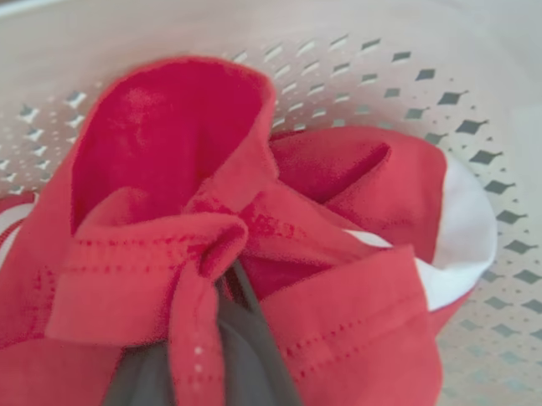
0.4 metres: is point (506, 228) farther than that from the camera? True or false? False
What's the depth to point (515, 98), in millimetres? About 146 millimetres.
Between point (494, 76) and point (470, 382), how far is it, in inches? About 5.1 inches, straight-line.
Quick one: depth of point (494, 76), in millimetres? It's roughly 145 millimetres from the lens.
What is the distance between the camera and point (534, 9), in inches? 4.9 inches from the camera.
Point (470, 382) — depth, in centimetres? Close to 19.2 centimetres.
